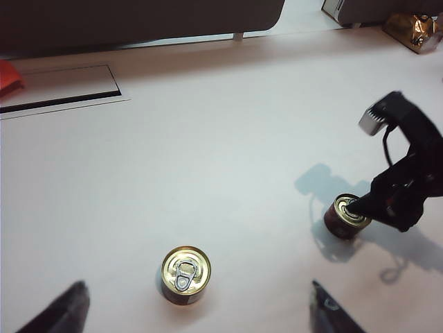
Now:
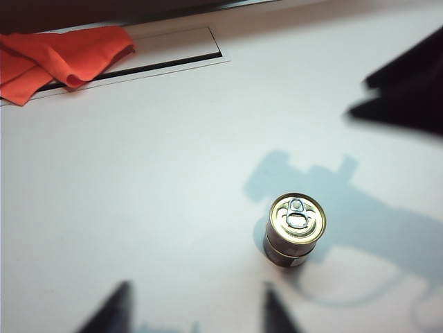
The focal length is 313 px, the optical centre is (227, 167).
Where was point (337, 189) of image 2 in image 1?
[231, 221]
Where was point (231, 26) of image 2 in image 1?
[131, 66]
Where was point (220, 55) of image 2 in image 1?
[119, 93]
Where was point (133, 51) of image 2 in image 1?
[22, 87]
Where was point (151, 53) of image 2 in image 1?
[43, 89]
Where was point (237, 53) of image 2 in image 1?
[136, 93]
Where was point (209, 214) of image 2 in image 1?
[102, 258]
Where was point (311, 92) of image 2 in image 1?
[208, 131]
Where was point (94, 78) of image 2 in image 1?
out of view
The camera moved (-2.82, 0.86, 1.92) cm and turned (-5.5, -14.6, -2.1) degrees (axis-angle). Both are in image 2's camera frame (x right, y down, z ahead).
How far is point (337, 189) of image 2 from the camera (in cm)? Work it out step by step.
Same point in image 1: (231, 221)
Lens distortion: small
With the camera's turn undone = (231, 221) rotated by (5.5, 14.6, 2.1) degrees = (311, 193)
Disparity in x = 311 - 337 = -26 px
Pixels from centre = 311 - 227 = 84 px
Depth = (focal length × move right - pixels from centre × move ahead) / disparity = (313 × (-2.82) - 84 × 1.92) / (-26) = (-882.66 - 161.28) / (-26) = -1043.94 / (-26) = 40.2 cm
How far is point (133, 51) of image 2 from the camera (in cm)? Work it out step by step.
Same point in image 1: (22, 87)
Lens distortion: small
With the camera's turn undone = (22, 87) rotated by (5.5, 14.6, 2.1) degrees = (121, 60)
Disparity in x = 121 - 133 = -12 px
Pixels from centre = 121 - 227 = -106 px
Depth = (focal length × move right - pixels from centre × move ahead) / disparity = (313 × (-2.82) - (-106) × 1.92) / (-12) = (-882.66 - (-203.52)) / (-12) = -679.14 / (-12) = 56.6 cm
